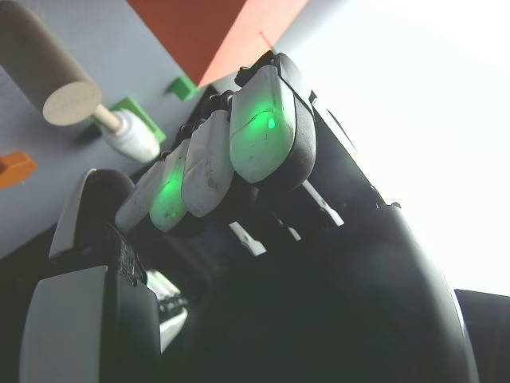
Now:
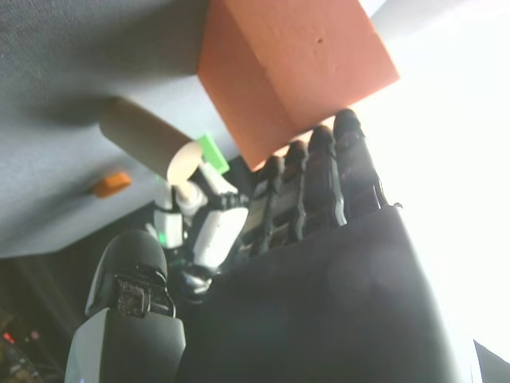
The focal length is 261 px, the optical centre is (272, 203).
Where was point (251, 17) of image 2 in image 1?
out of view
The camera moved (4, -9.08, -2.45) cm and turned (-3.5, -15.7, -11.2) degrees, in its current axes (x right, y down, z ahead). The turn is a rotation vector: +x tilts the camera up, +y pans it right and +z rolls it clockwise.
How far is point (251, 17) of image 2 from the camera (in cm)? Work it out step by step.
Match in image 1: out of view, so can't triangulate
Depth ≈ 17.6 cm
